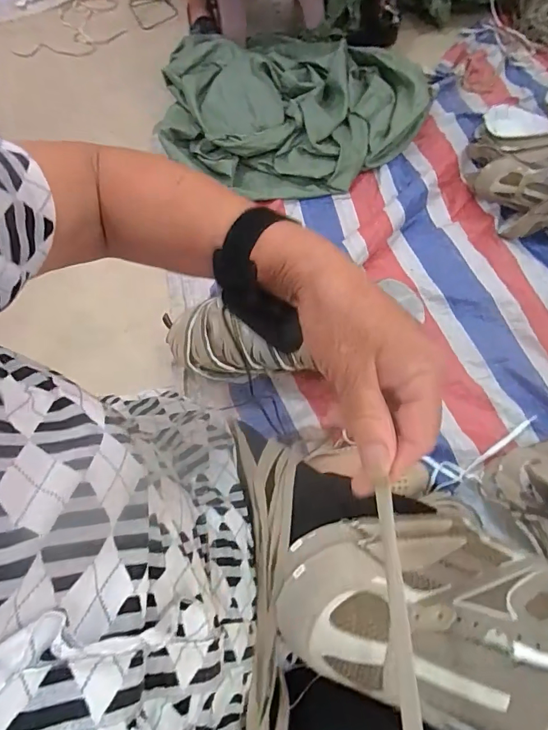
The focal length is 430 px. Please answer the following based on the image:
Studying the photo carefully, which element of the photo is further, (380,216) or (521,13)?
(521,13)

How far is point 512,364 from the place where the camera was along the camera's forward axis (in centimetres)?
79.1

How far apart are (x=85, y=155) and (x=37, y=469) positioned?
0.202 m

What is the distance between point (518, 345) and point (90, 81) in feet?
4.741

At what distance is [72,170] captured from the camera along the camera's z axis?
0.279 meters

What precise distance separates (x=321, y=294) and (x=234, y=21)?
1305mm

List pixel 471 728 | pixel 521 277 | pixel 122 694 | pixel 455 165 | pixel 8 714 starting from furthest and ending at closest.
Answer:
pixel 455 165, pixel 521 277, pixel 471 728, pixel 122 694, pixel 8 714

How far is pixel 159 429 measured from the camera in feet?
1.273

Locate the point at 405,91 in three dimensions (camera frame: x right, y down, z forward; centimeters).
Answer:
(31.4, -65.4, 92.6)

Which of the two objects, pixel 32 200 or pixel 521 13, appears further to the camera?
pixel 521 13

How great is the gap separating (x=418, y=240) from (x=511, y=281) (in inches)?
8.11

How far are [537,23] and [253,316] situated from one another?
57.93 inches

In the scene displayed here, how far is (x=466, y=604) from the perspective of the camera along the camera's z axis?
31.6cm

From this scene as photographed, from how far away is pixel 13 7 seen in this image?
4.384ft

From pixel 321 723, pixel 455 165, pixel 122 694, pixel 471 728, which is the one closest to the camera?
pixel 122 694

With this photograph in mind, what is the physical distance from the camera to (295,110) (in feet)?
3.188

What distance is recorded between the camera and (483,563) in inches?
13.42

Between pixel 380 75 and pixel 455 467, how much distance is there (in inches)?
37.31

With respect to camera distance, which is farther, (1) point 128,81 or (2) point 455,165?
(1) point 128,81

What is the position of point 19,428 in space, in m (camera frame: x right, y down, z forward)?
(-0.118, 0.027, 0.213)

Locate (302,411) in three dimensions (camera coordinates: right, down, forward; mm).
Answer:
(53, 75, 793)

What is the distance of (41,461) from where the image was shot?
0.689ft

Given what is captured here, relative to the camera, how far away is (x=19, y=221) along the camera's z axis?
22.9cm
